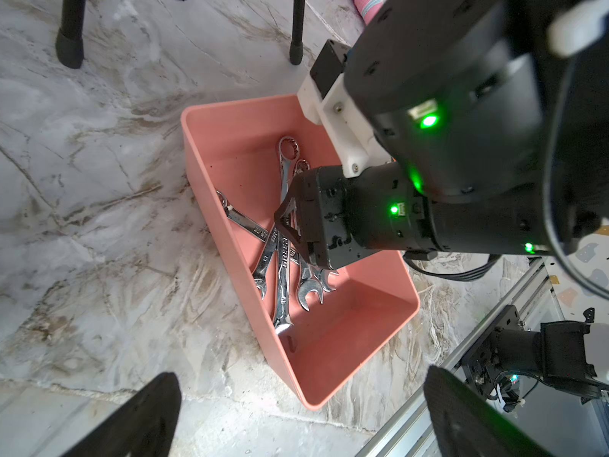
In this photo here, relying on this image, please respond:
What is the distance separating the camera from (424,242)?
13.7 cm

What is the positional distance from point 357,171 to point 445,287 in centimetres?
34.4

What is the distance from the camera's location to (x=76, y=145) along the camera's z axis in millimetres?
218

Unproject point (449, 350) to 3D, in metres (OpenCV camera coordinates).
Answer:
(0.225, 0.178, 0.393)

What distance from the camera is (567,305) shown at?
23.37 inches

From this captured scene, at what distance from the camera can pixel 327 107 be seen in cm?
17.2

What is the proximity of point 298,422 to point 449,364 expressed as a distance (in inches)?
10.08

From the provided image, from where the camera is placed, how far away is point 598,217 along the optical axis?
10.3 centimetres

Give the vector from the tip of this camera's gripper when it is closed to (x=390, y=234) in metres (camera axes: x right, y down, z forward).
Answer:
(0.051, -0.050, 0.057)

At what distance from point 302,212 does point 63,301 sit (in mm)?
193

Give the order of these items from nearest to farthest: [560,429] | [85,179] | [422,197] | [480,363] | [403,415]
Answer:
[422,197] < [85,179] < [403,415] < [480,363] < [560,429]

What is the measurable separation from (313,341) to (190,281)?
0.142 m

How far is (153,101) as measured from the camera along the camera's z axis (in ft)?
0.841

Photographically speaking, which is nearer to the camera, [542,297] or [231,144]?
[231,144]

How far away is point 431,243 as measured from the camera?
0.445 feet

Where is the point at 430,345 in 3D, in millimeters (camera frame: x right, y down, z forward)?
(187, 163, 375)

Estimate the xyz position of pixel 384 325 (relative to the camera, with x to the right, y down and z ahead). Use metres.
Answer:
(0.080, 0.091, 0.254)

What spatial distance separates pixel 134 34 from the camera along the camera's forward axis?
0.856 feet

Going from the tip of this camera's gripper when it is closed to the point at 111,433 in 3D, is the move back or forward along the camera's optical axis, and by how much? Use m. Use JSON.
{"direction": "back", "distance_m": 0.030}

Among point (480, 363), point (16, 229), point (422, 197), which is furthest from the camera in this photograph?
point (480, 363)

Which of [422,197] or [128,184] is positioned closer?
[422,197]

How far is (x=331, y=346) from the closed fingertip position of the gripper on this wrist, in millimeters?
179

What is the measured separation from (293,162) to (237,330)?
0.178 m

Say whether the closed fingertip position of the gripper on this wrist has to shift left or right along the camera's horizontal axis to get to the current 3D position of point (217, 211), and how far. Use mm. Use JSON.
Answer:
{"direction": "left", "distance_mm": 65}

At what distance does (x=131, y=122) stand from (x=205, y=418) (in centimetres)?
26.1

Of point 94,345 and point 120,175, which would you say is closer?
point 94,345

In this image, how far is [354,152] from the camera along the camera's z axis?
0.169 m
